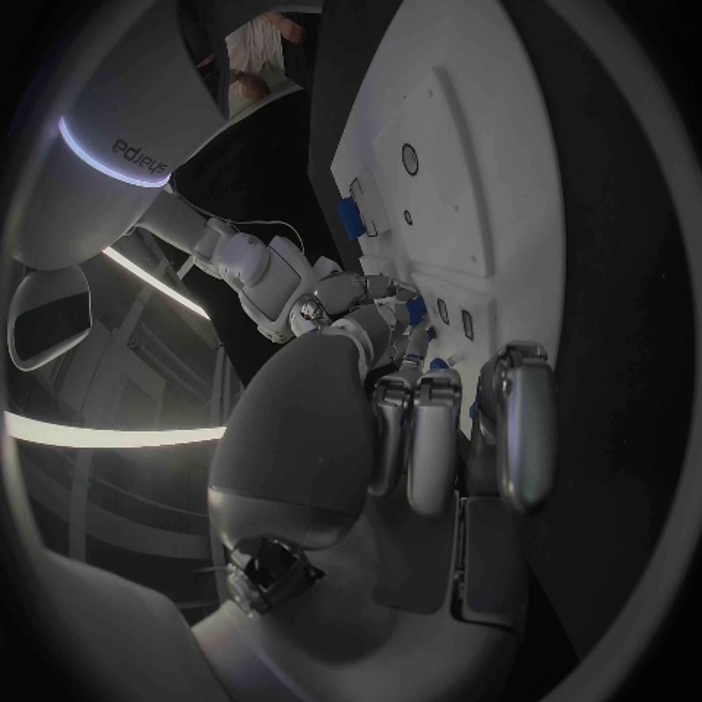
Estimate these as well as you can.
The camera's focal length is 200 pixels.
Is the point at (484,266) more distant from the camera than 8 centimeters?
yes

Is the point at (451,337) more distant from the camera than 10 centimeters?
yes

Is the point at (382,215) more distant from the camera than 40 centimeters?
no

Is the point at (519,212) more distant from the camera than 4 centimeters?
yes

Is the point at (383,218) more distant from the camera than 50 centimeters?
no

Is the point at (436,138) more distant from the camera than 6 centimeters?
yes

